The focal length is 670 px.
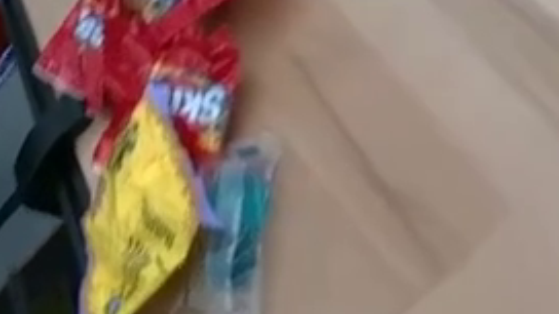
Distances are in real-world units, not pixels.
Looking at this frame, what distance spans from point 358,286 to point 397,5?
10.0 cm

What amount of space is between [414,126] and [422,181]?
0.79 inches

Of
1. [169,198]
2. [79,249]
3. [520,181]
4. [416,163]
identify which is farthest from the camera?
[79,249]

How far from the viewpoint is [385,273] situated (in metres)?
0.198

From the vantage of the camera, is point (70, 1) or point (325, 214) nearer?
point (325, 214)

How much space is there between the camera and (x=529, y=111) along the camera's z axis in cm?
18.7

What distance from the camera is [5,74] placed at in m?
1.592

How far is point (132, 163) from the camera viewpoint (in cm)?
25.7

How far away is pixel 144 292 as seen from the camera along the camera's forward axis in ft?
0.769

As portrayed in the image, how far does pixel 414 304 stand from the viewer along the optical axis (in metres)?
0.188

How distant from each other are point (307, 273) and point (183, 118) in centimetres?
8.9

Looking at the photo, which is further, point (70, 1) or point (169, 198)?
point (70, 1)

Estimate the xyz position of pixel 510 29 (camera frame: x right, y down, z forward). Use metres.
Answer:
(0.071, -0.039, 0.202)

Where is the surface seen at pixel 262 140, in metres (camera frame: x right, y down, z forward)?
(-0.006, -0.006, 0.254)

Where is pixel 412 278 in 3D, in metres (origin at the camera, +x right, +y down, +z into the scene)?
(0.039, 0.036, 0.192)

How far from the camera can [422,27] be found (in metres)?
0.225

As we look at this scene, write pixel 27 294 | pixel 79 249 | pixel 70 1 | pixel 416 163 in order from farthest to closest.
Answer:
pixel 70 1 → pixel 79 249 → pixel 27 294 → pixel 416 163

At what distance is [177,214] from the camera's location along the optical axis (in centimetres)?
23.4

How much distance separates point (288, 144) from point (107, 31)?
0.368 feet

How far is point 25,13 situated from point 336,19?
9.56 inches

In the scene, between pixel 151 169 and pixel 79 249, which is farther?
pixel 79 249

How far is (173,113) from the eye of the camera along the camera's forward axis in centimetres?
27.4
